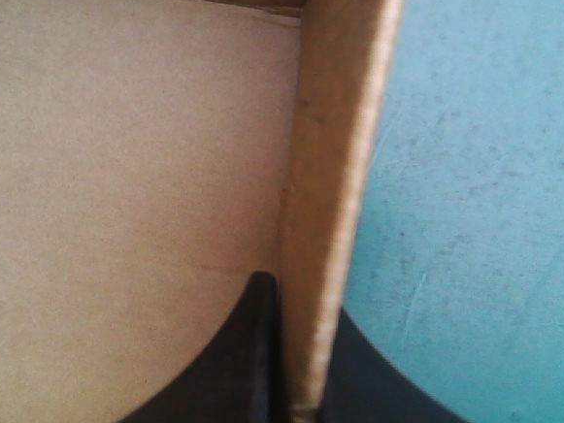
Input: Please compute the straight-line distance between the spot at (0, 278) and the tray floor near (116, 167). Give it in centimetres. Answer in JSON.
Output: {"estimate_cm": 6.1}
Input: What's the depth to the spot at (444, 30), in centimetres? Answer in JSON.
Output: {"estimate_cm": 18.7}
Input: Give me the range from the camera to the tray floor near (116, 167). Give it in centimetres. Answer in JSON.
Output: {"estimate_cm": 17.8}
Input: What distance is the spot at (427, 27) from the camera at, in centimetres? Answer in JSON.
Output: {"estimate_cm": 18.7}
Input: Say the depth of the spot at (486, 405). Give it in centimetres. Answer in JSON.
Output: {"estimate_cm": 20.4}
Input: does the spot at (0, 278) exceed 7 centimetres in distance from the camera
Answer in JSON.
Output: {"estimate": true}
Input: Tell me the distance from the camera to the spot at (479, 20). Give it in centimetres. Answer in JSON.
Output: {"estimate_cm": 18.6}
